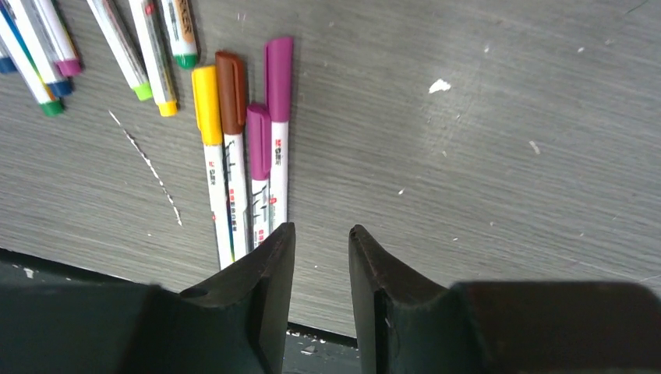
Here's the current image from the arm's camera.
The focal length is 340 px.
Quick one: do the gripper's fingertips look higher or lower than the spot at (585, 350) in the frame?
In the frame, the gripper's fingertips appear higher than the spot at (585, 350).
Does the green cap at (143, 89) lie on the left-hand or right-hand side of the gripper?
Left, judging by the image.
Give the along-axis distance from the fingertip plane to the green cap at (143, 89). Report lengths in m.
The green cap at (143, 89) is 0.072 m ahead.
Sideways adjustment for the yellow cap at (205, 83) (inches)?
2.3 in left or so.
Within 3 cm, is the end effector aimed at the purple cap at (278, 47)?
no
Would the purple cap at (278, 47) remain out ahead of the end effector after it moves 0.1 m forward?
no
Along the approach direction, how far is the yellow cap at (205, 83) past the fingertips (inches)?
Estimated 2.8 in.
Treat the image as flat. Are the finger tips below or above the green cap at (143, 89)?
In the image, the finger tips are below the green cap at (143, 89).
